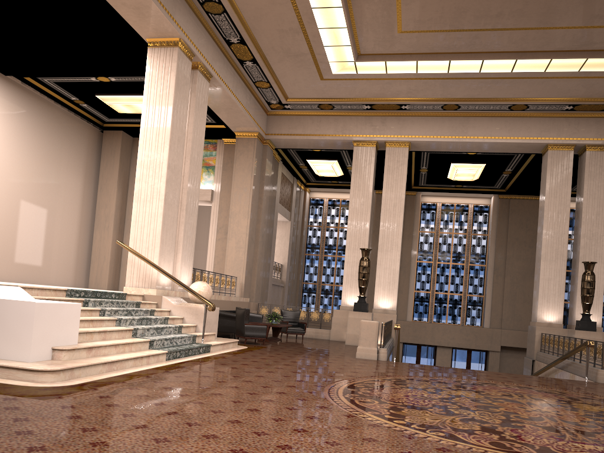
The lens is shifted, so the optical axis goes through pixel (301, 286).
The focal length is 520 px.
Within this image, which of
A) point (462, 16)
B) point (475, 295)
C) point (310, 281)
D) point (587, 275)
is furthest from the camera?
point (310, 281)

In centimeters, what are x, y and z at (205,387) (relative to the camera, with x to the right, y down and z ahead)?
(-110, 115, 591)

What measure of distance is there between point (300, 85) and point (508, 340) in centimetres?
1330

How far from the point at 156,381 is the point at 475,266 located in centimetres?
1918

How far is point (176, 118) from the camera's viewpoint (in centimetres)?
1104

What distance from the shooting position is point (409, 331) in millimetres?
22140

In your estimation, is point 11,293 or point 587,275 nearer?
point 11,293

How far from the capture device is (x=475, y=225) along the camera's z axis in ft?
74.7

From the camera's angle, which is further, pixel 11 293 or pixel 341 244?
pixel 341 244

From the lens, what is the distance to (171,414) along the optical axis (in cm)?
442

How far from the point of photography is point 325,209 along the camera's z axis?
24.1 metres

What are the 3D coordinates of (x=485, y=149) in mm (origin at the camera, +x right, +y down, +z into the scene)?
(5747, -4287, 16305)

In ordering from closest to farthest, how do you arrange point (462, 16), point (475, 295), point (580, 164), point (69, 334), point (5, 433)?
point (5, 433)
point (69, 334)
point (462, 16)
point (580, 164)
point (475, 295)

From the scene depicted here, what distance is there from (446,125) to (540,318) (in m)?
6.42

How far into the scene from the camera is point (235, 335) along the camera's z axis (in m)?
14.5

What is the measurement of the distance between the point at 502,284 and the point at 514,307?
41.9 inches

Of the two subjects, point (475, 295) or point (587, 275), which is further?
point (475, 295)

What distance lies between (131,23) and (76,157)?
24.4ft

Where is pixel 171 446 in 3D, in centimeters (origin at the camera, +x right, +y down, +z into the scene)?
(-88, 108, 351)

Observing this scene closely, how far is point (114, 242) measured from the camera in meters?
17.5

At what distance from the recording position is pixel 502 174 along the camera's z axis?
19516 millimetres

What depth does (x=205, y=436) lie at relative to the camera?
384 cm

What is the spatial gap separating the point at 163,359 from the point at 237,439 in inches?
170
